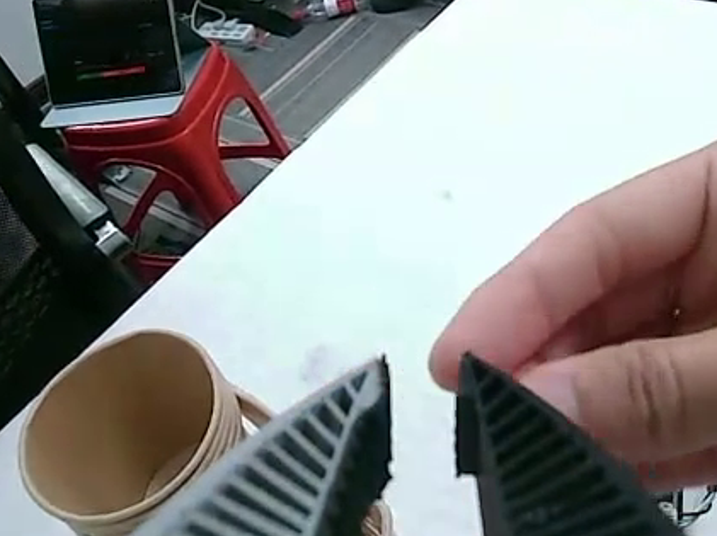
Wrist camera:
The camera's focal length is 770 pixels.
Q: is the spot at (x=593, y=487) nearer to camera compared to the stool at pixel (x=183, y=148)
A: yes
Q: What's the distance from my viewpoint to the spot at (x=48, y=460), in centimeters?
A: 32.3 cm from the camera.
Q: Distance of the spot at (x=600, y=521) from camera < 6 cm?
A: no
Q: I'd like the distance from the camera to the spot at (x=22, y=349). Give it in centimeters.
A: The depth is 75.9 cm.
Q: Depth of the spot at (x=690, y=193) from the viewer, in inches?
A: Depth: 6.0 in.
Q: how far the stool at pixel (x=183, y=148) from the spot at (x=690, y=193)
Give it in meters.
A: It comes to 1.141 m.
